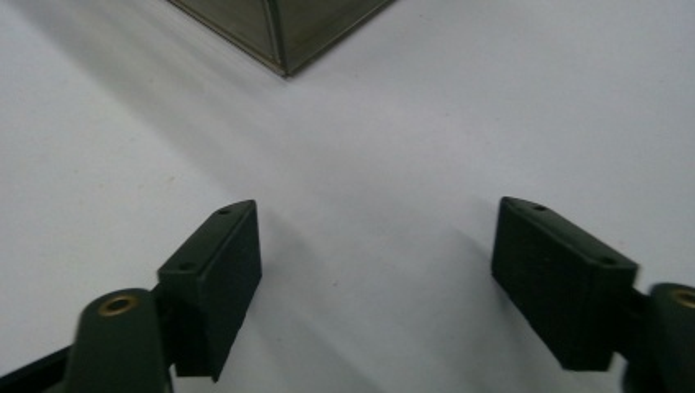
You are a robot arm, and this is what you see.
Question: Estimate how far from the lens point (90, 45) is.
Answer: 152 mm.

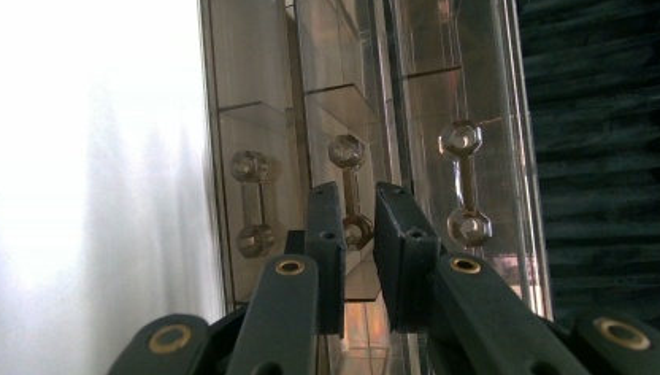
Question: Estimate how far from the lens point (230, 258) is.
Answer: 121 mm.

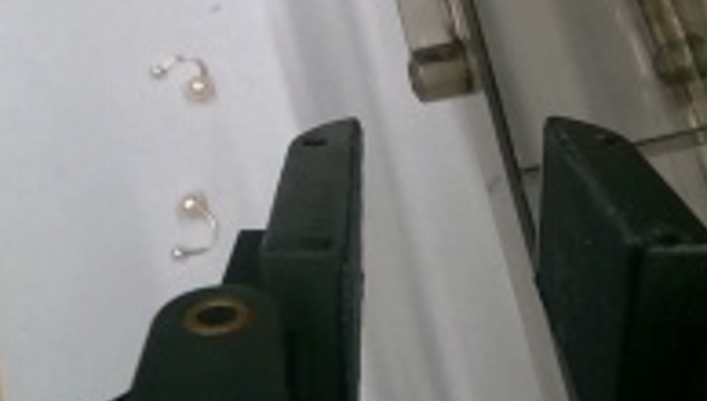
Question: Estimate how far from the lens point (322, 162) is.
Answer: 95 mm.

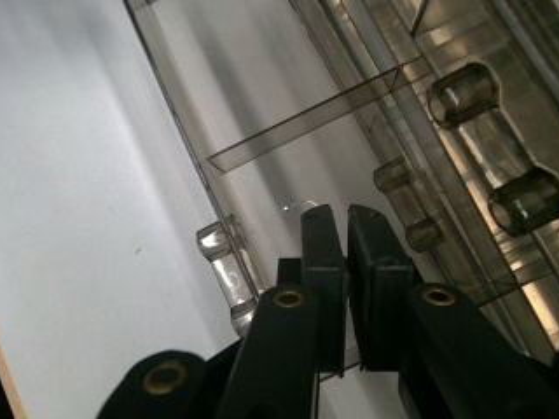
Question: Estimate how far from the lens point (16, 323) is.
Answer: 168 mm.

